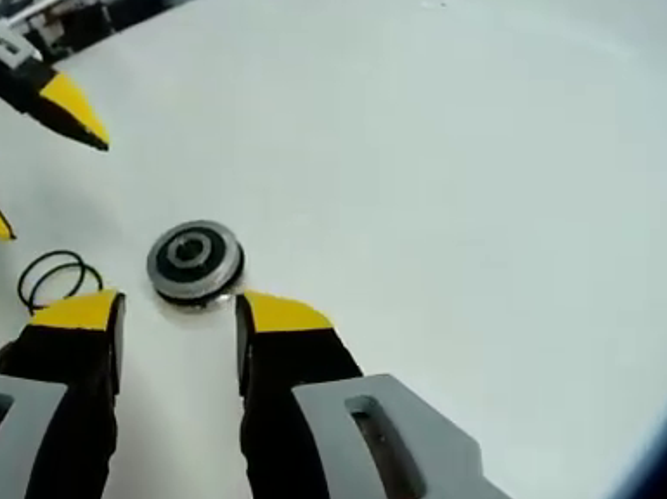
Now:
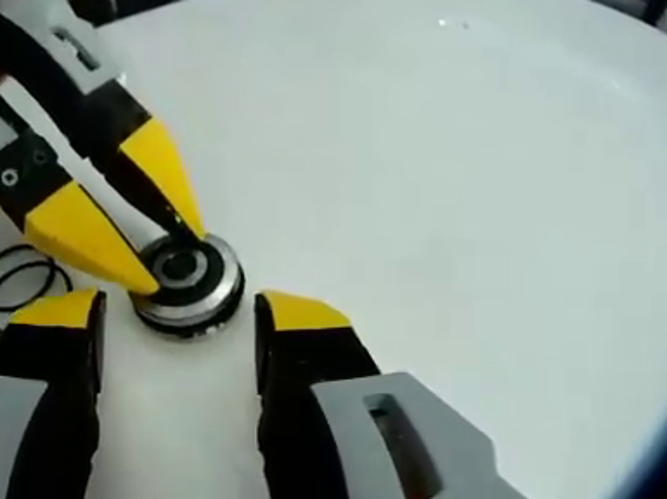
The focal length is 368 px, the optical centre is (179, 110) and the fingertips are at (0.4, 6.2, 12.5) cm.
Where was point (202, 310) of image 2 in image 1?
[209, 283]
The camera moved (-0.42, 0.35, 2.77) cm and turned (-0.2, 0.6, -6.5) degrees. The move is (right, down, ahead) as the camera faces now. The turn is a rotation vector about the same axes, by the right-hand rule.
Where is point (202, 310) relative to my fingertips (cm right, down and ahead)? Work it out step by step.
Same point in image 1: (209, 283)
Lens distortion: too large to triangulate
Estimated depth ≈ 10.7 cm
Right of the camera ≈ 0.8 cm
Down from the camera ≈ 6.5 cm
From the fingertips = (right, down, depth) - fingertips = (0.8, 6.5, 10.7) - (0.4, 6.2, 12.5) = (0.4, 0.3, -1.8) cm
Would the fingertips close on that exact spot? yes
